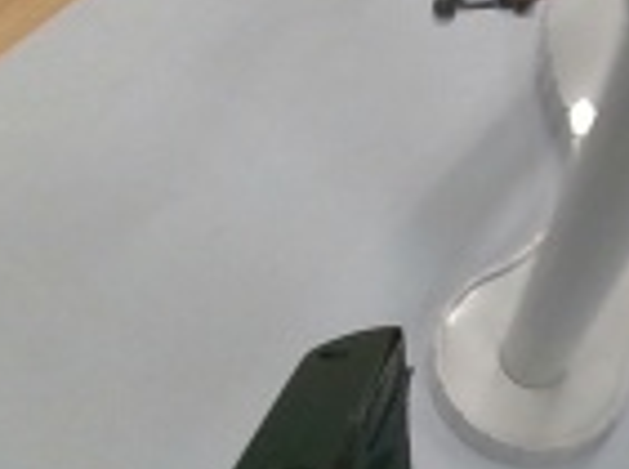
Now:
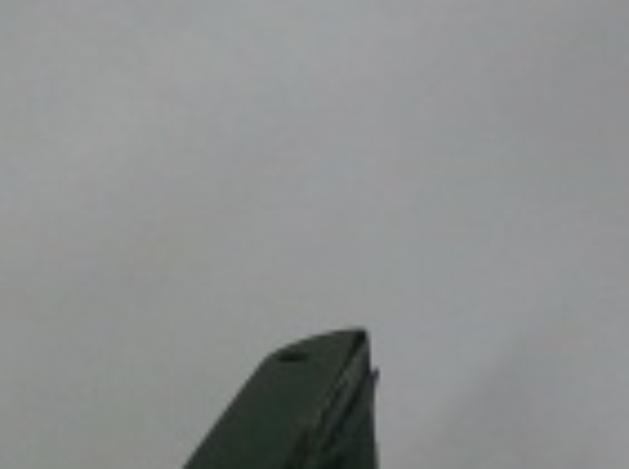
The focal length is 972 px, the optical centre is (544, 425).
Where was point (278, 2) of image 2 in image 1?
out of view
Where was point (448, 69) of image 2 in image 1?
out of view
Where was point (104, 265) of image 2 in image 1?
out of view
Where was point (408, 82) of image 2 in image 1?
out of view
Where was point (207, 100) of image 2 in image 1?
out of view
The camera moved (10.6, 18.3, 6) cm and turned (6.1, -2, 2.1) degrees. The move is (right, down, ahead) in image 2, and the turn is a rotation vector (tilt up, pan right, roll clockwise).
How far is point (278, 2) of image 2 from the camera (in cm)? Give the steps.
In image 1: out of view, so can't triangulate
Depth ≈ 20.7 cm
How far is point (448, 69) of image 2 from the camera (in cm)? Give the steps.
In image 1: out of view, so can't triangulate
Depth ≈ 20.7 cm
